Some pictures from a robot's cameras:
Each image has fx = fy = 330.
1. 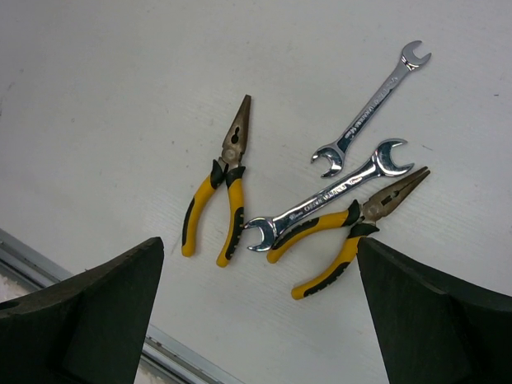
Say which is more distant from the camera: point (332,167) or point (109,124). Point (109,124)
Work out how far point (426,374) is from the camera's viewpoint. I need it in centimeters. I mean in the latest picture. 8.5 cm
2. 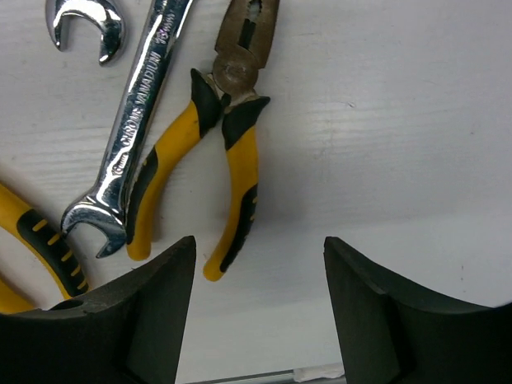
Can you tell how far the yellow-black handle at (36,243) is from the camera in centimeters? 15.2 cm
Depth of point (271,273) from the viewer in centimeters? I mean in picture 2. 18.5 cm
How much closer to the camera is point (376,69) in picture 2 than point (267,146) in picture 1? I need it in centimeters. 17.1 cm
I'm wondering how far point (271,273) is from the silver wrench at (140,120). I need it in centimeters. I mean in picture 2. 10.7 cm
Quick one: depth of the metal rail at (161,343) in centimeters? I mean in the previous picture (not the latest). 32.2 cm
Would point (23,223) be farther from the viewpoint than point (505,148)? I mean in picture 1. Yes
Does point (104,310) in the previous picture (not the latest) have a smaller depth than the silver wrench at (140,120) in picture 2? Yes
